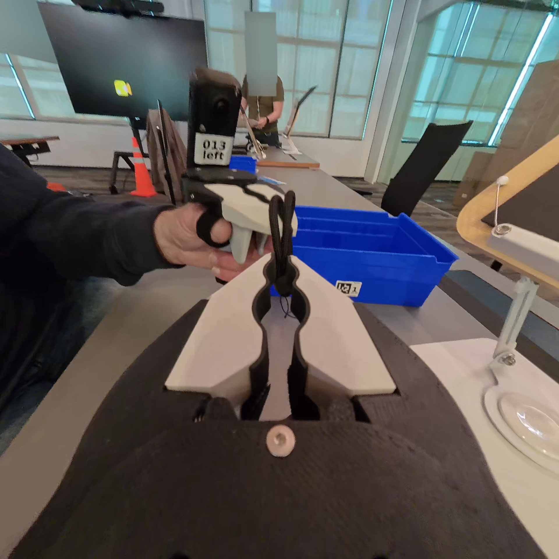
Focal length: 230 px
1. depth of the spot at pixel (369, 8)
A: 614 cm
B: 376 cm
B: 376 cm
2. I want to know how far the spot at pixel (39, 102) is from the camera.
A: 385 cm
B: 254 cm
A: 385 cm
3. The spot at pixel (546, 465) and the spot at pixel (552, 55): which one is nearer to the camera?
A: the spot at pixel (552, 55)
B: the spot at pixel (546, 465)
B: the spot at pixel (546, 465)
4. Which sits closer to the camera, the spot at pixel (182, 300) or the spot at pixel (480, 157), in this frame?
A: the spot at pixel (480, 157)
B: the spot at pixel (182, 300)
B: the spot at pixel (182, 300)
